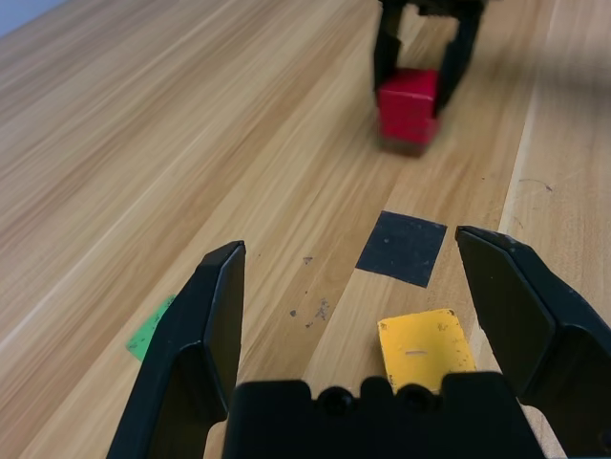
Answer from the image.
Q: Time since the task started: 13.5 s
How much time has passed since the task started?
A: 13.5 seconds
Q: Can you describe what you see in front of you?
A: I'm looking down at a wooden surface with light and brown grain, with black gripper jaws framing the near part of the view. A yellow piece, a black square and a partly hidden green piece lie on the surface. Farther away, another dark gripper is holding a red block.
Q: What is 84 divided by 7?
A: It's 12.
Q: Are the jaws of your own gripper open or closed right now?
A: My gripper's jaws are open, with a wide gap between them.
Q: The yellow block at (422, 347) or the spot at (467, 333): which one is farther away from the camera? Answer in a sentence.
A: The spot at (467, 333), it's more distant.
